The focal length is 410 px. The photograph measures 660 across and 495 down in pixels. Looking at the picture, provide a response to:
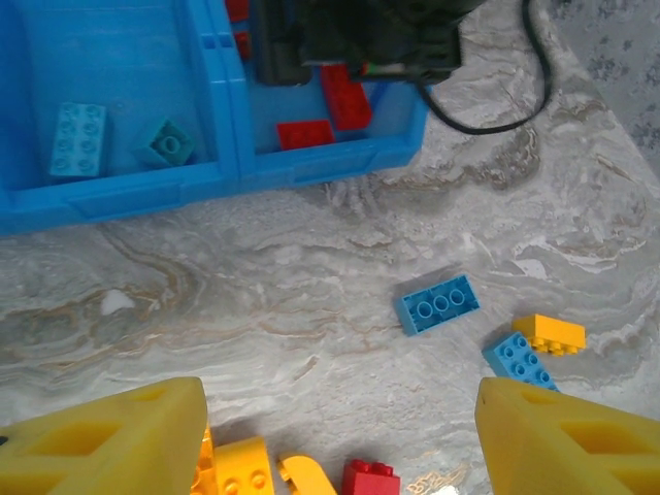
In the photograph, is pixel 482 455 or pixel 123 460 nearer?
pixel 123 460

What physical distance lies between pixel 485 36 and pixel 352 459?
0.488 m

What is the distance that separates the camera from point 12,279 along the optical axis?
0.930ft

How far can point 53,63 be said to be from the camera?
1.125 feet

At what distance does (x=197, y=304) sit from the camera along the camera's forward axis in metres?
0.307

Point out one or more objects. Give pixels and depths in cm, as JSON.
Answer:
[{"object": "bright blue rectangular plastic bin", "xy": [124, 196], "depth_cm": 27.2}, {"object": "worktop", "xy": [309, 278], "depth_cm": 33.4}]

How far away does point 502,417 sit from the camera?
0.079 metres

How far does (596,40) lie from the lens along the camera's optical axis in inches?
22.19

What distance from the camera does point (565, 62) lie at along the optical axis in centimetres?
50.8

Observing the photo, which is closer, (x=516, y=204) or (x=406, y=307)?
(x=406, y=307)

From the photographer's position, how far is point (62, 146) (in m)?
0.299

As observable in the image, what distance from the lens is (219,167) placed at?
28.5 centimetres

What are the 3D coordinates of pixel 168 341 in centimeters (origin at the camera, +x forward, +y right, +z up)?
(29.3, -12.1, -6.8)

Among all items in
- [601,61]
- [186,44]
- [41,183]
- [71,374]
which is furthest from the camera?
[601,61]

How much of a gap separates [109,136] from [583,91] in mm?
530

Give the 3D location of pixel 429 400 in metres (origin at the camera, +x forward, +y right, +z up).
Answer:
(0.321, 0.075, -0.121)

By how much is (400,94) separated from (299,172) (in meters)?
0.109

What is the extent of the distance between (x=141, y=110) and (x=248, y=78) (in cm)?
10.1
